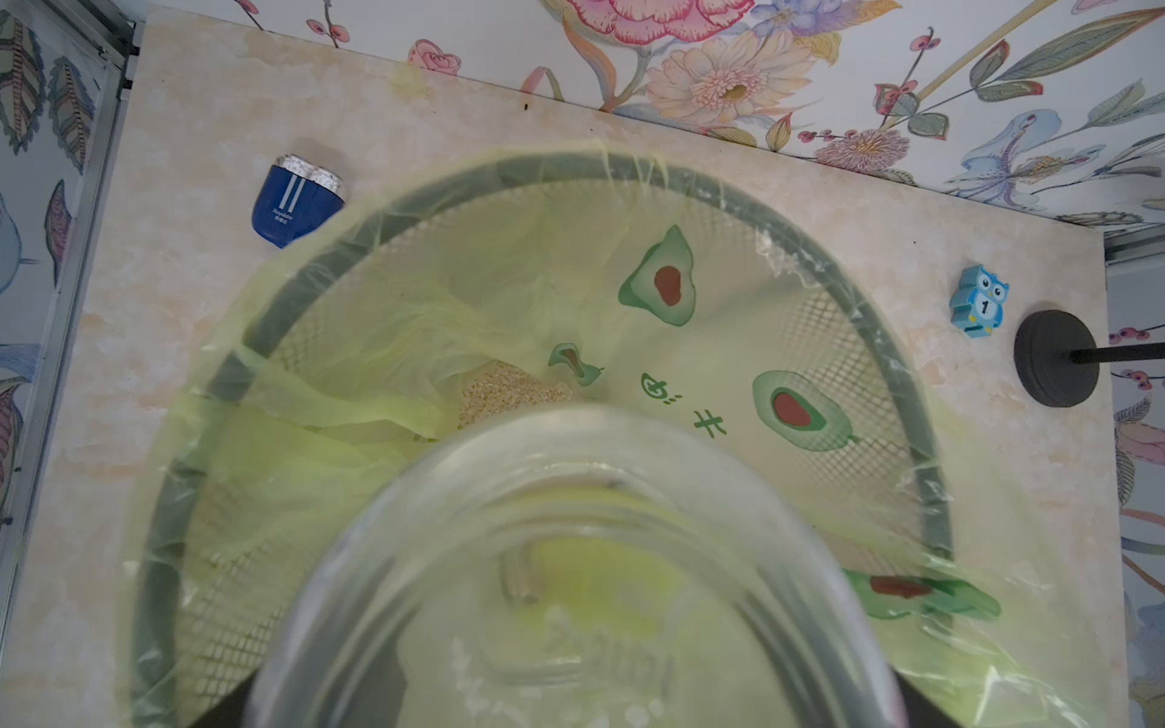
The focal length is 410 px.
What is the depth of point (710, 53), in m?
0.339
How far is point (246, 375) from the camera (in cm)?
10.2
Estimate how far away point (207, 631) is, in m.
0.104
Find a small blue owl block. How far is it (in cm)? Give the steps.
Position in the image: (977, 301)
Edge pixels: (966, 333), (992, 274)
Size in the image = sqrt((992 - 966)^2 + (333 - 274)^2) = 64 px
Actual size: about 7.3 cm
Depth = focal length * actual size / size in the image = 410 * 7.3 / 64 = 46.8 cm
